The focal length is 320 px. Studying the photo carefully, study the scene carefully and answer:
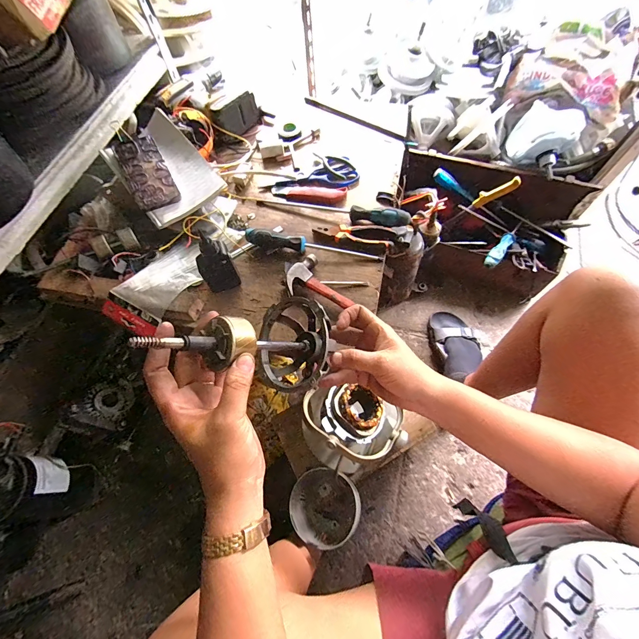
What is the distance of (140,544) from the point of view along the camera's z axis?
733mm

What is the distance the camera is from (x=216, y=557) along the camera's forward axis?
23.4 cm

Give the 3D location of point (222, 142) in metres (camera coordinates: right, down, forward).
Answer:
(-0.222, -0.406, 0.738)

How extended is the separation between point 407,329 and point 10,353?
35.30 inches

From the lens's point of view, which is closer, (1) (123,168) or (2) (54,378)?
(1) (123,168)

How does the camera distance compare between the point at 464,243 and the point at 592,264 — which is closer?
the point at 464,243

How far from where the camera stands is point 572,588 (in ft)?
0.734

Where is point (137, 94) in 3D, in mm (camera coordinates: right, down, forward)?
(-418, -517, 741)

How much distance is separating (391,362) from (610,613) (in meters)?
0.211

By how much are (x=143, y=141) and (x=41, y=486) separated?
0.688m

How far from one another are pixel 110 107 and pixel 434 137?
0.770 meters

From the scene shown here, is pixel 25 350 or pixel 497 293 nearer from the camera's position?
pixel 25 350

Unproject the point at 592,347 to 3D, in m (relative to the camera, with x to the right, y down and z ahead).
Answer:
(0.333, 0.034, 0.392)

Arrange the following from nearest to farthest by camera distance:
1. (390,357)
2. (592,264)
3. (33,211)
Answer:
1. (390,357)
2. (33,211)
3. (592,264)

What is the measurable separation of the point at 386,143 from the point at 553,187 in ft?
1.394

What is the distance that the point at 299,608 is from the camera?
0.338 meters

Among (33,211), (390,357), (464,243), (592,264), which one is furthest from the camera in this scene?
(592,264)

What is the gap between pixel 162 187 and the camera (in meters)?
0.604

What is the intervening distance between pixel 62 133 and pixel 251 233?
442 millimetres

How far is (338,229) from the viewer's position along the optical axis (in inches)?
24.18

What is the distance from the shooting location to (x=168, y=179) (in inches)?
24.04

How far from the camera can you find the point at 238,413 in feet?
0.792

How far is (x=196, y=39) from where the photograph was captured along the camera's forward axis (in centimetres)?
84.7
